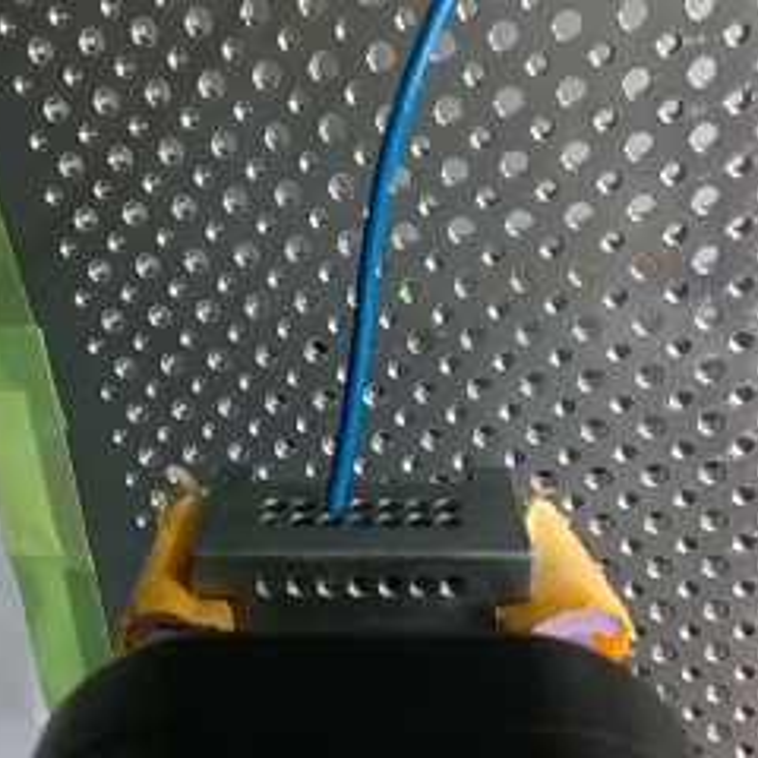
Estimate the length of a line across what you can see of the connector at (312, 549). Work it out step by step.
True size ≈ 4.0 cm
Endpoints: (194, 549), (529, 549)
Size in pixels = 529 - 194 = 335 px
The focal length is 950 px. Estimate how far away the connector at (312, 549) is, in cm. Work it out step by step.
Distance = focal length × true size / size in pixels = 950 × 4.0 / 335 = 11.3 cm
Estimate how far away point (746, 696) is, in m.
0.385
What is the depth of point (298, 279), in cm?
35.2
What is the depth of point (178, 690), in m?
0.081
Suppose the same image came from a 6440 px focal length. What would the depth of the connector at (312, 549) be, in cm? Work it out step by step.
Distance = focal length × true size / size in pixels = 6440 × 4.0 / 335 = 76.9 cm
